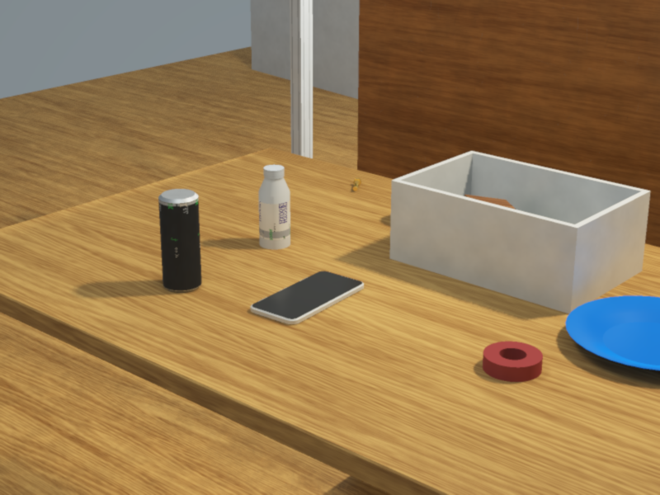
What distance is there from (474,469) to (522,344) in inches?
10.42

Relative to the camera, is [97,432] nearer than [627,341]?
No

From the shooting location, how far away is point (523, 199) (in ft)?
5.77

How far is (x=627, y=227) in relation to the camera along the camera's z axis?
5.240 feet

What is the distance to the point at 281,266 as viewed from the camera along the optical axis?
1680mm

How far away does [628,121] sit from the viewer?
6.706 ft

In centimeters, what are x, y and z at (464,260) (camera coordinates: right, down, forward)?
(18.7, 1.8, 162.0)

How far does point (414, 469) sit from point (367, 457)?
51mm

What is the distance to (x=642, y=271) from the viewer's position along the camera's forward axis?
1.67 m

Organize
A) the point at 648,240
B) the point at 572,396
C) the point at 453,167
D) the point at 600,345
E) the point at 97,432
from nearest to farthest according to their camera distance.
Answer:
the point at 572,396
the point at 600,345
the point at 453,167
the point at 648,240
the point at 97,432

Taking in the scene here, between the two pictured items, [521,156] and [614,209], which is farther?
[521,156]

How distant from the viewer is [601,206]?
65.95 inches

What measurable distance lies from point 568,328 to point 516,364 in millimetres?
121

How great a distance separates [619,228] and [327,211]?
1.683 feet

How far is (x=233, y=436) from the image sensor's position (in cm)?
292.4

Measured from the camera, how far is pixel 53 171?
16.402ft

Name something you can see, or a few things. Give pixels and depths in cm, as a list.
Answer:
- bottle (274, 209): 172.3 cm

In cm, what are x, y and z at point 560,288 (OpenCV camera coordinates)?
(30.1, 5.3, 152.7)
